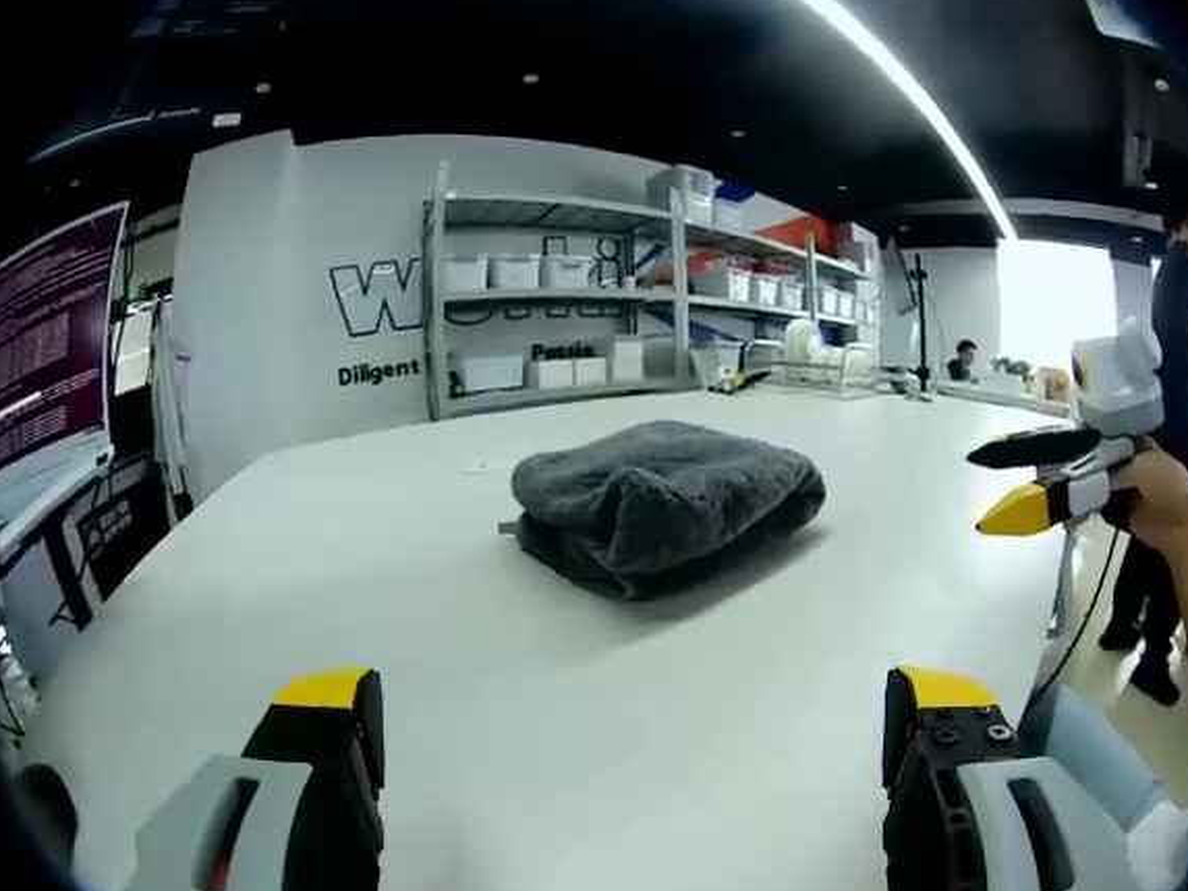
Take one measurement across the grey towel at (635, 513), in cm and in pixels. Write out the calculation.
Actual size ≈ 21.7 cm
Edges: (523, 546), (812, 463)
Size in the image = √((812 − 523)² + (546 − 463)²) = 301 px
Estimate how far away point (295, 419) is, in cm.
205.2
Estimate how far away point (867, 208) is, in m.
4.039
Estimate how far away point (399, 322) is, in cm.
232.9
